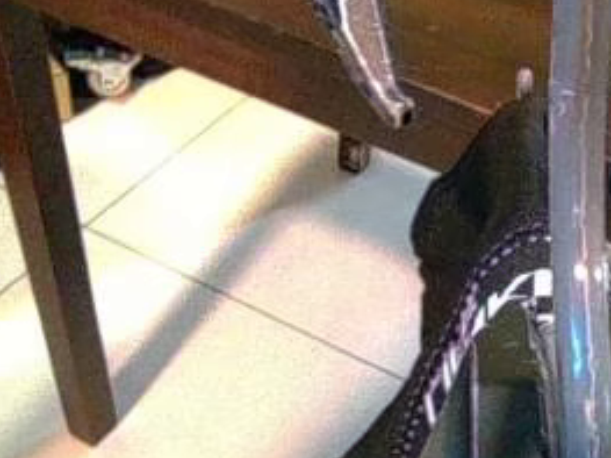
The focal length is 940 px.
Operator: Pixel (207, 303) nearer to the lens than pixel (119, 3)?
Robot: no
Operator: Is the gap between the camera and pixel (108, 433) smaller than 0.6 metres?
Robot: no
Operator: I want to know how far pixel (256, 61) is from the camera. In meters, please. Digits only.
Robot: 0.623
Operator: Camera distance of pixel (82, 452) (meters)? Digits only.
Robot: 1.151
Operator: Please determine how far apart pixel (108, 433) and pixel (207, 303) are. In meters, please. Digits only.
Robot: 0.229
